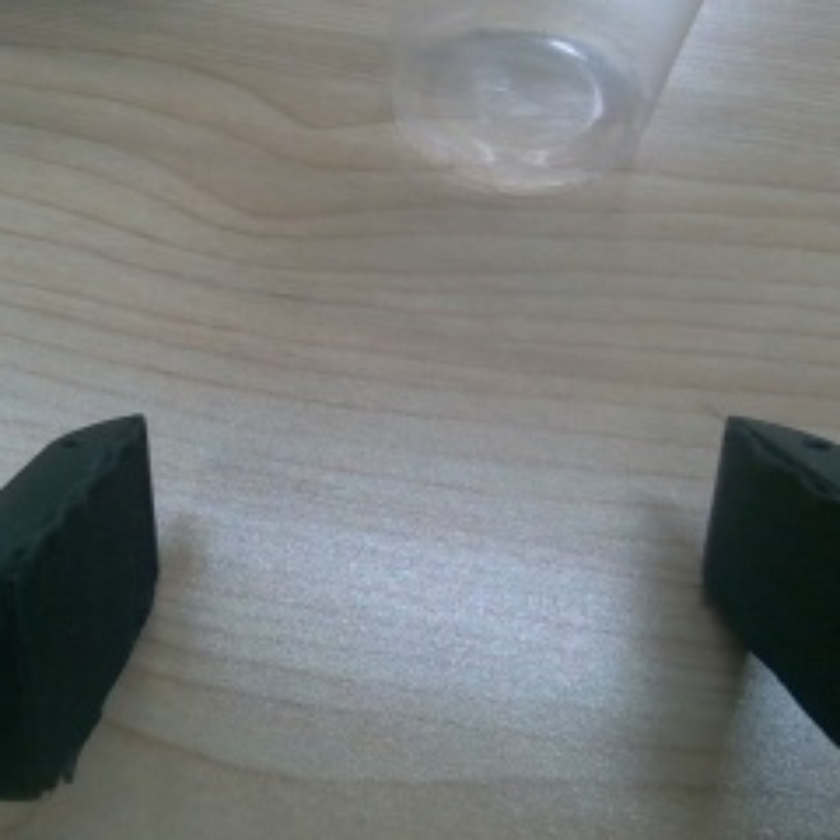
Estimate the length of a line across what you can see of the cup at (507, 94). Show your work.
Actual span: about 5.3 cm
Edge pixels: (393, 94), (659, 94)
Apparent span = 659 - 393 = 266 px
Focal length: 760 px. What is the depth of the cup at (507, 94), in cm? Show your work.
Depth = focal length * actual span / apparent span = 760 * 5.3 / 266 = 15.1 cm
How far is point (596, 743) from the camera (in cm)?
9.5
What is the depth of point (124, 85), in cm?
15.4
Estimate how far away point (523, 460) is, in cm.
11.3
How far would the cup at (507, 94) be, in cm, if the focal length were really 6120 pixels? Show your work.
Depth = focal length * actual span / apparent span = 6120 * 5.3 / 266 = 121.9 cm
